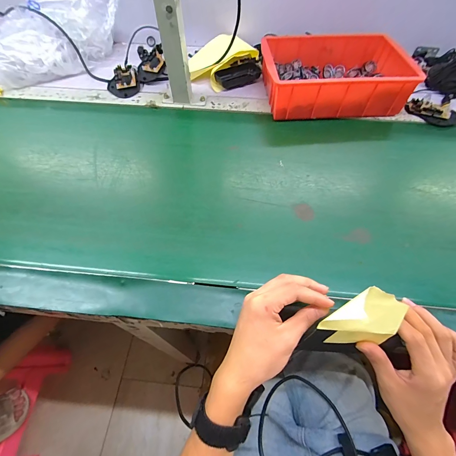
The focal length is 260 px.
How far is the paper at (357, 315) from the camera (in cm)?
27.7
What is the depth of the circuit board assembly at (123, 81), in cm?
60.5
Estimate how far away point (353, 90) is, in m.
0.52
